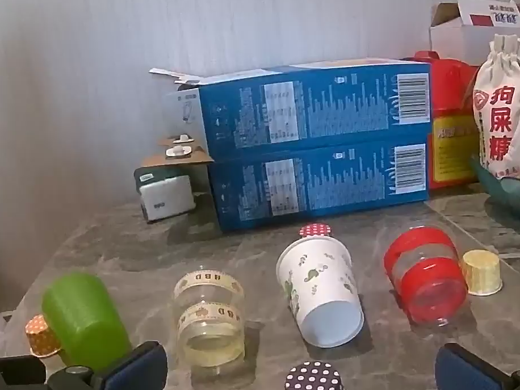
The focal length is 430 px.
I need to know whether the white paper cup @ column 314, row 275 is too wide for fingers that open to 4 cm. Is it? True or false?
true
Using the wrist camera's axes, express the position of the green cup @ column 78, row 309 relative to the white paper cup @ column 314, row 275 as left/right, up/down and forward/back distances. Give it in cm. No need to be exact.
left: 20 cm / down: 3 cm / back: 2 cm
